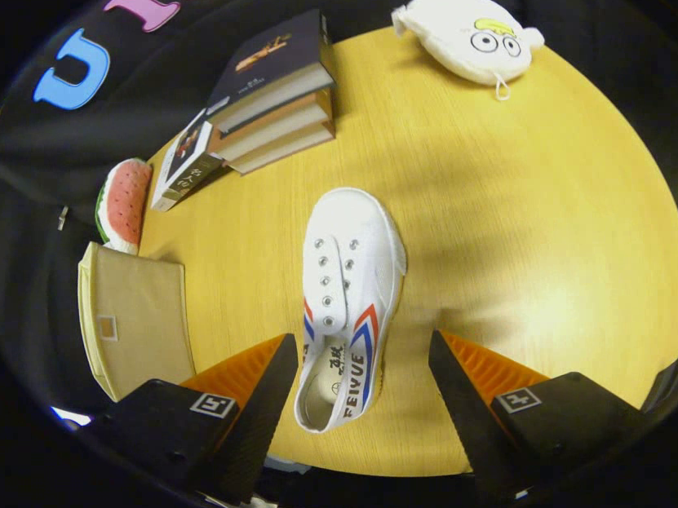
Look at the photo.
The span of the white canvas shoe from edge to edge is 7 cm.
